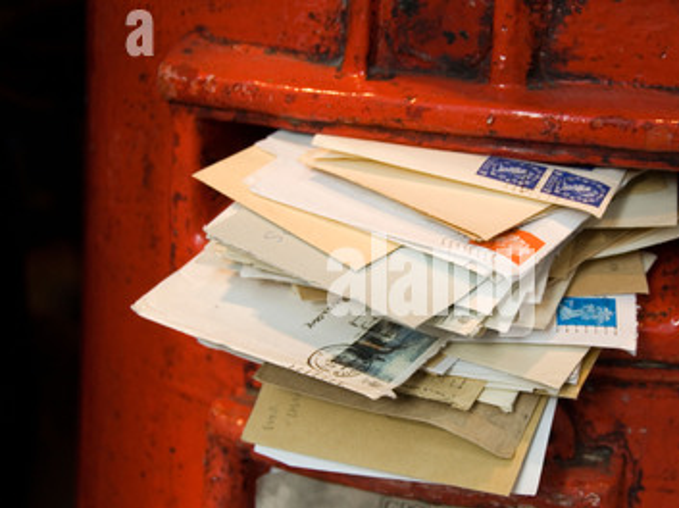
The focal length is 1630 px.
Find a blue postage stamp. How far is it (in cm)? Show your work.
Position in the image: (512, 172)
Edge pixels: (481, 166), (541, 176)
Span in pixels = √((541 - 481)² + (176 - 166)²) = 61 px
True span ≈ 2.4 cm
Distance = focal length · true span / span in pixels = 1630 · 2.4 / 61 = 64.1 cm
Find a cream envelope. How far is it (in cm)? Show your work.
Position in the image: (491, 174)
Edge pixels: (314, 139), (614, 193)
Span in pixels = √((614 - 314)² + (193 - 139)²) = 305 px
True span ≈ 11.9 cm
Distance = focal length · true span / span in pixels = 1630 · 11.9 / 305 = 63.6 cm
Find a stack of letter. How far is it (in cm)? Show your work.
Position in the image: (418, 301)
Edge pixels: (137, 312), (645, 289)
Span in pixels = √((645 - 137)² + (312 - 289)²) = 509 px
True span ≈ 20.0 cm
Distance = focal length · true span / span in pixels = 1630 · 20.0 / 509 = 64.0 cm
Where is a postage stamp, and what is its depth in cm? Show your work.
Position in the image: (385, 351)
Edge pixels: (335, 362), (435, 339)
Span in pixels = √((435 - 335)² + (362 - 339)²) = 103 px
True span ≈ 4.1 cm
Distance = focal length · true span / span in pixels = 1630 · 4.1 / 103 = 64.9 cm
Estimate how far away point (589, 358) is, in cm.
64.6
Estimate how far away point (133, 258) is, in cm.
72.1
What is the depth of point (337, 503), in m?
0.699
